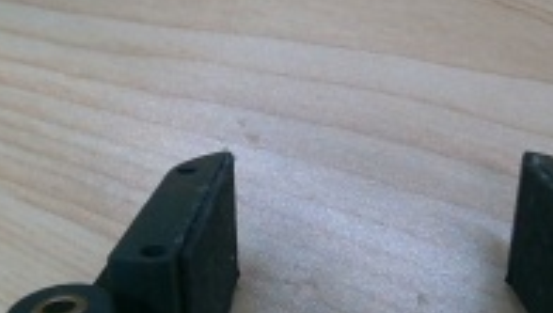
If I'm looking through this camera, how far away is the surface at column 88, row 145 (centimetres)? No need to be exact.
13 cm
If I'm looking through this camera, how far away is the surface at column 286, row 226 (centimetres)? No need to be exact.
11 cm
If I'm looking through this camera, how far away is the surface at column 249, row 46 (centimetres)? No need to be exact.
14 cm
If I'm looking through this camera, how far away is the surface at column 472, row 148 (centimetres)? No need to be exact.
12 cm
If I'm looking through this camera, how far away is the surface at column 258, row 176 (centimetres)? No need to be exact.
12 cm
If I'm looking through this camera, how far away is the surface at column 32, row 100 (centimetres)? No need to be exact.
14 cm
